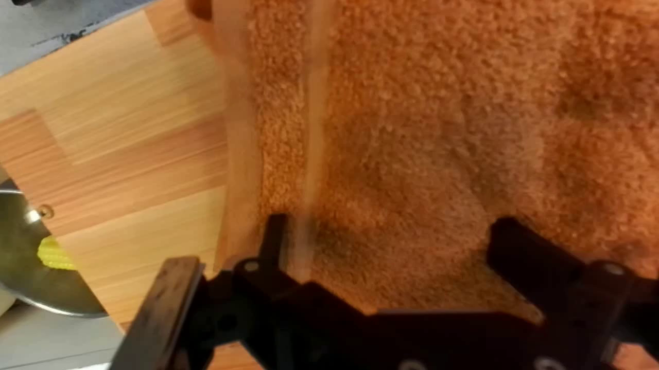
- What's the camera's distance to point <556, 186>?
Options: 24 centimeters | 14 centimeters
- 14 centimeters
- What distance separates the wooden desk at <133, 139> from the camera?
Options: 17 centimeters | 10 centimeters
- 17 centimeters
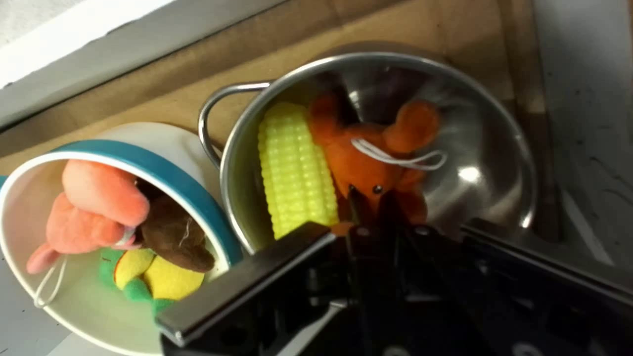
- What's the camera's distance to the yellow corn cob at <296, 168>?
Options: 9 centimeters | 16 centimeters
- 16 centimeters
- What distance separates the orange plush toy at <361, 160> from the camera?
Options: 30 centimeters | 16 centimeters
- 16 centimeters
